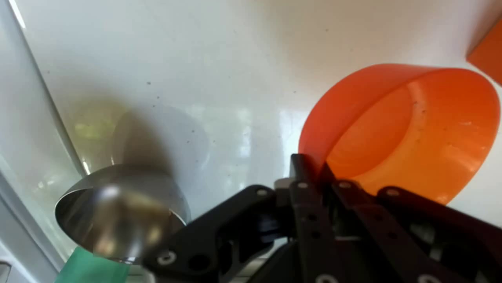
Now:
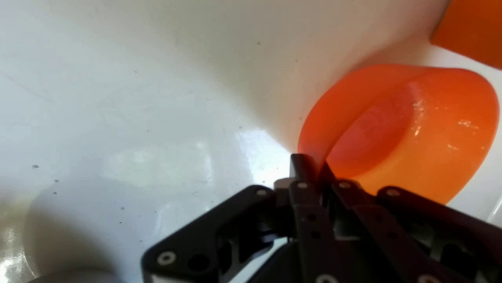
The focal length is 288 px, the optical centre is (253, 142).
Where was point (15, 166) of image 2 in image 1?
[137, 79]
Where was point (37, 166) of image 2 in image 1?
[149, 83]
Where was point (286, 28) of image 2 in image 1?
[351, 22]
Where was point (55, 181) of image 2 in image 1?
[157, 97]
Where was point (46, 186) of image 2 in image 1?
[151, 99]
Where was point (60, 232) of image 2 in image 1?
[147, 136]
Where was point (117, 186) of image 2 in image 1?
[196, 113]
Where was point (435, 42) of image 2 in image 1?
[469, 60]
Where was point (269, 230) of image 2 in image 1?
on the gripper
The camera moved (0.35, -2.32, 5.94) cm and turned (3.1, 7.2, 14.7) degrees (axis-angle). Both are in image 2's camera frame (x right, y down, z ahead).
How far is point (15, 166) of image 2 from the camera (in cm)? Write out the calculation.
Same point in image 1: (137, 79)
Lens distortion: small
Without the rotation = (137, 79) rotated by (-3.1, -7.2, -14.7) degrees = (83, 129)
Shift in x = 83 - 15 = 68 px
Pixels from centre = 83 - 253 = -170 px
Depth = (focal length * move right - pixels from centre * move ahead) / shift = (288 * 0.35 - (-170) * 5.94) / 68 = (100.8 - (-1009.8)) / 68 = 1110.6 / 68 = 16.3 cm
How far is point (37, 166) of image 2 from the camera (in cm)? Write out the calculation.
Same point in image 1: (149, 83)
Lens distortion: small
Without the rotation = (149, 83) rotated by (-3.1, -7.2, -14.7) degrees = (97, 130)
Shift in x = 97 - 37 = 60 px
Pixels from centre = 97 - 253 = -156 px
Depth = (focal length * move right - pixels from centre * move ahead) / shift = (288 * 0.35 - (-156) * 5.94) / 60 = (100.8 - (-926.64)) / 60 = 1027.44 / 60 = 17.1 cm
